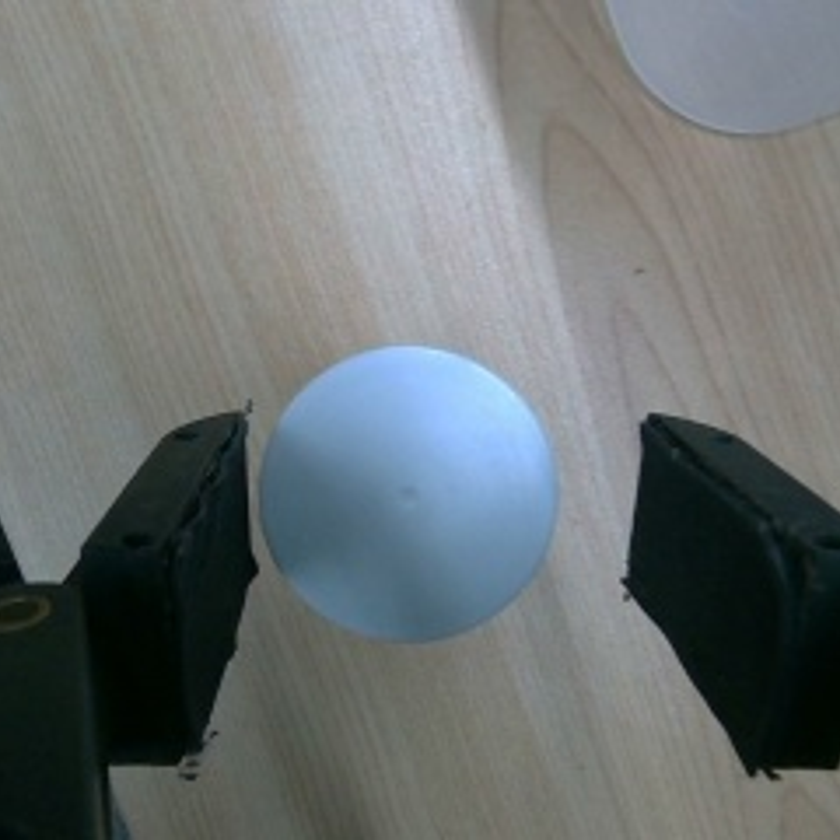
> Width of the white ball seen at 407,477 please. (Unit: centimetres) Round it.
about 4 centimeters
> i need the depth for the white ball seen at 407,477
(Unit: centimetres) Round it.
about 10 centimeters
